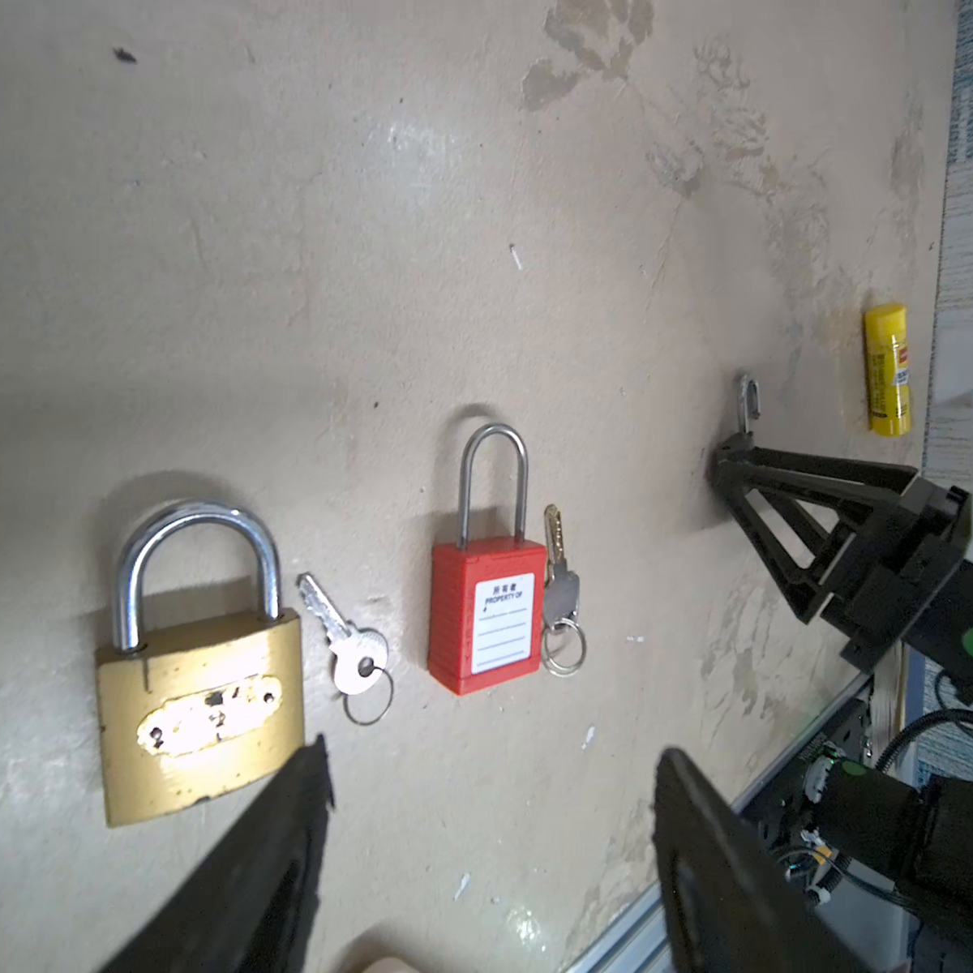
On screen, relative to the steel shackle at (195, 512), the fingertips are lower.
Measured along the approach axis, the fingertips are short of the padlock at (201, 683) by 39 mm.
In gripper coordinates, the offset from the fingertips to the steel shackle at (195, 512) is 73 mm to the left, 18 mm up and 58 mm forward.
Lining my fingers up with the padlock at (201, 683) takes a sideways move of 71 mm to the left.
